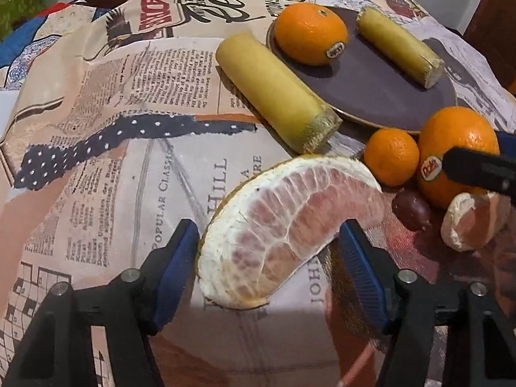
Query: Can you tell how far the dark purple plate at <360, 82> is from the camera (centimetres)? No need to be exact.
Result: It's about 22 centimetres away.
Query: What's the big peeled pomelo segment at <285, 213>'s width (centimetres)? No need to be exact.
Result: I'd put it at 5 centimetres.
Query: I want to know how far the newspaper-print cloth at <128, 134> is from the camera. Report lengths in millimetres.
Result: Maybe 146 millimetres.
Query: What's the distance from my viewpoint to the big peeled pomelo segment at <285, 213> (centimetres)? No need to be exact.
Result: Its depth is about 12 centimetres.
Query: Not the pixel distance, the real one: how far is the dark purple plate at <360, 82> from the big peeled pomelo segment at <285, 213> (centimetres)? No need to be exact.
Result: roughly 15 centimetres
